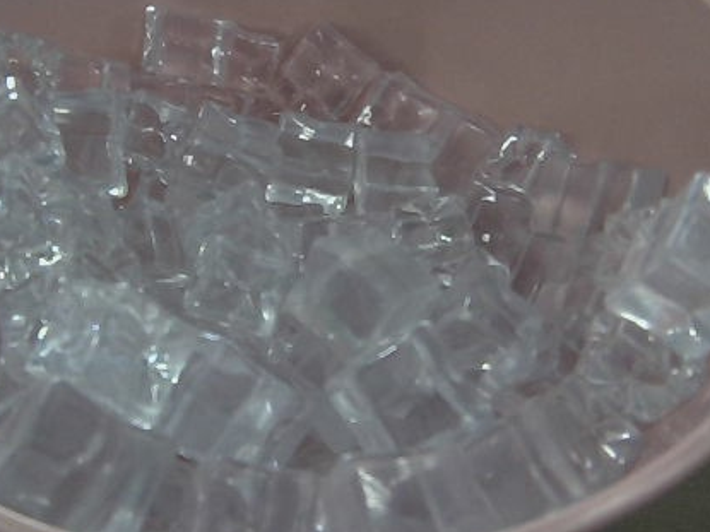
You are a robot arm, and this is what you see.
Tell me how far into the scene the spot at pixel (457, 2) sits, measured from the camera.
23.5 centimeters
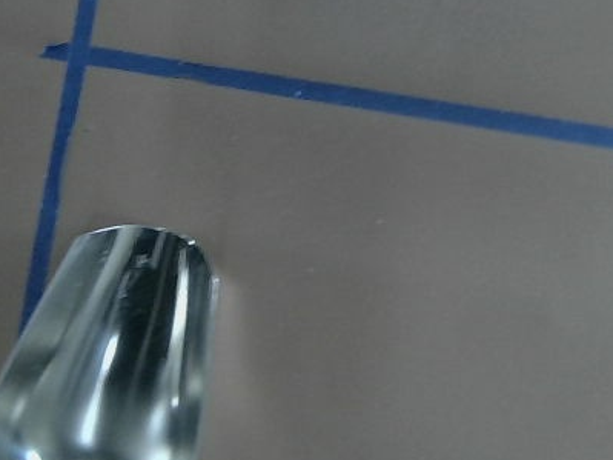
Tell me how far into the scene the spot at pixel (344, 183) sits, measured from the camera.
34.7 centimeters
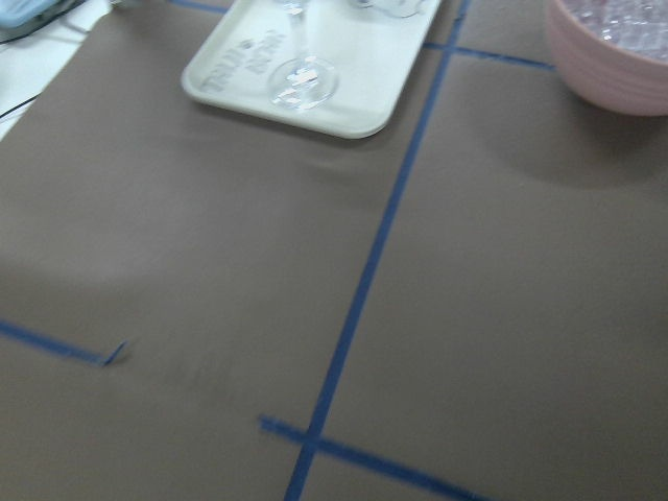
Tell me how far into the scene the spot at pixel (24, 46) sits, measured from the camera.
54.9 centimeters
